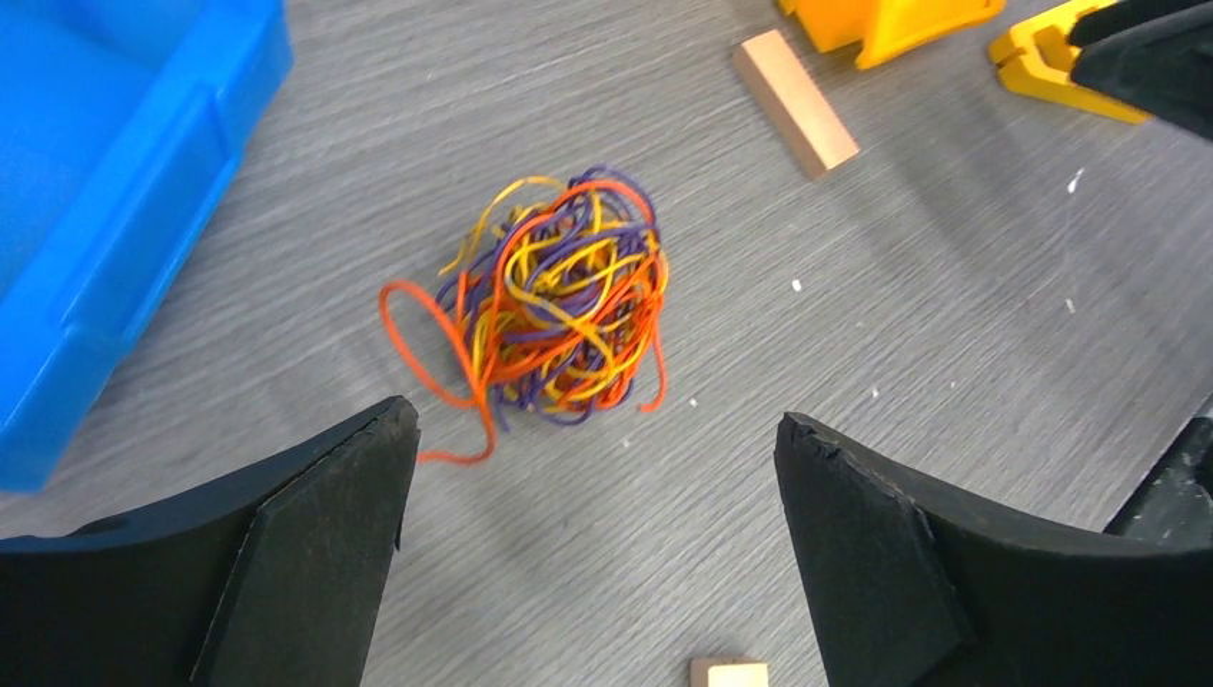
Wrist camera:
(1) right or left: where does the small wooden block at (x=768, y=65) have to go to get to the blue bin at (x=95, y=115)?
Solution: Left
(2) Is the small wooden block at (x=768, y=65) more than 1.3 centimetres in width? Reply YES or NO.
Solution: YES
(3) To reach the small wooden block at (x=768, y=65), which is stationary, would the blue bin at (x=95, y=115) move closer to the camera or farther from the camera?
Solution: Farther
